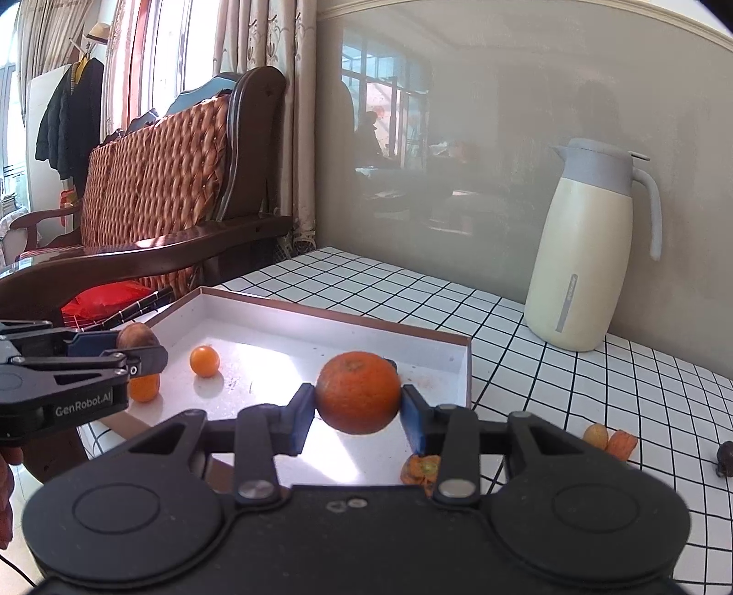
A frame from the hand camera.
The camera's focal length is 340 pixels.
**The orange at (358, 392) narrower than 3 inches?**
yes

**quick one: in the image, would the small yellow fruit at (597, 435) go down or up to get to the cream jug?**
up

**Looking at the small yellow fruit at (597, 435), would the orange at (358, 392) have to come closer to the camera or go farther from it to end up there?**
farther

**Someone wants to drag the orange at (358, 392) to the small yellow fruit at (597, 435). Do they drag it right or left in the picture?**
right

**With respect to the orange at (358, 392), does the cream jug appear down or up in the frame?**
up

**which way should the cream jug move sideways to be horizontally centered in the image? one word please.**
left

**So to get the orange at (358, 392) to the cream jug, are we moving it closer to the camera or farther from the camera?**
farther

